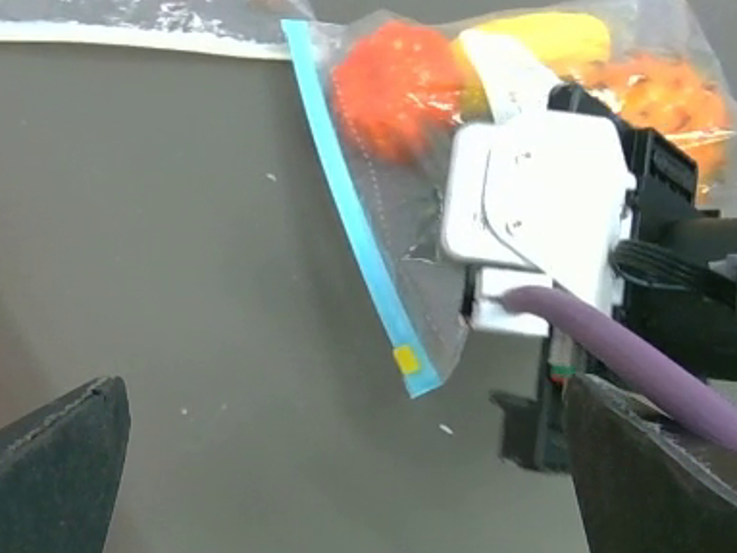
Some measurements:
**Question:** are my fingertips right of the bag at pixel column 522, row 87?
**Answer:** no

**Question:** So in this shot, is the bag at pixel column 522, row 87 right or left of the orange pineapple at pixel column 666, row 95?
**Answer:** left

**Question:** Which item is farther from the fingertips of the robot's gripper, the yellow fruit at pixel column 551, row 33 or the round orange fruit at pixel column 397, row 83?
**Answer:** the yellow fruit

